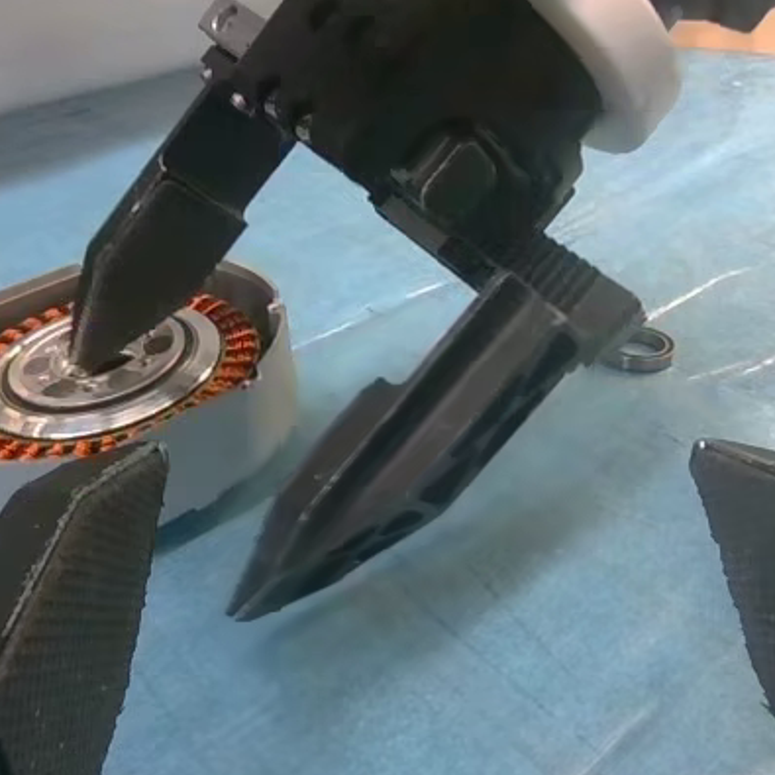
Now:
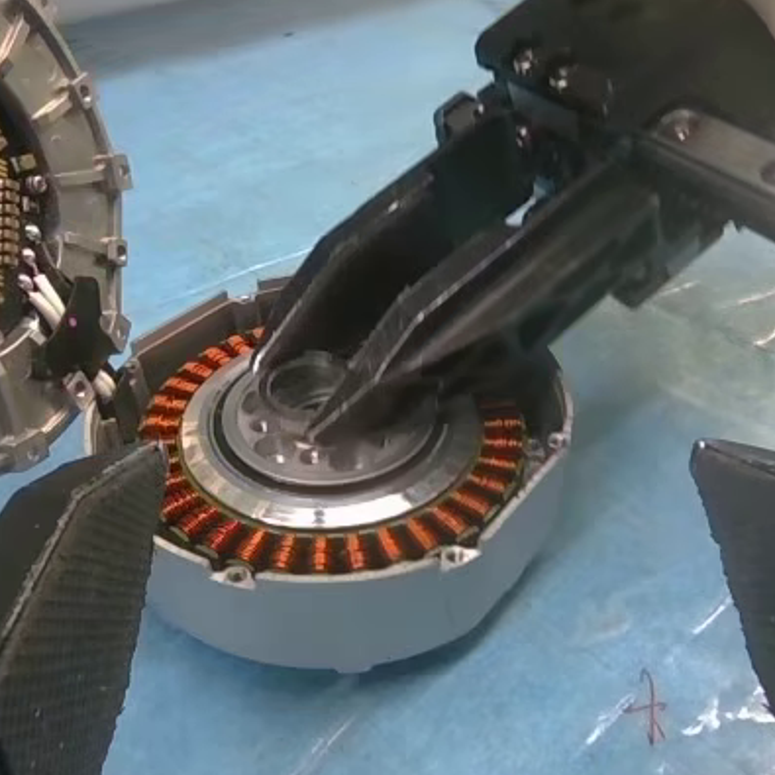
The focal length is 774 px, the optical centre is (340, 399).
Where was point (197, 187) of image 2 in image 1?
hidden
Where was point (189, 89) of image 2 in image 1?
hidden
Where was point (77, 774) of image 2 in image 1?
on the gripper
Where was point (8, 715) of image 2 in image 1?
on the gripper
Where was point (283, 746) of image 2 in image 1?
out of view
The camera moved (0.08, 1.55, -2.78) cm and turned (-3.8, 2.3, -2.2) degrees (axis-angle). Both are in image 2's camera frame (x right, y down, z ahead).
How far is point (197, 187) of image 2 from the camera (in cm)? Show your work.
Same point in image 1: hidden, so can't triangulate
Estimated depth: about 32.2 cm
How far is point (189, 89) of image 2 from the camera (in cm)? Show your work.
Same point in image 1: hidden, so can't triangulate
Estimated depth: about 43.1 cm
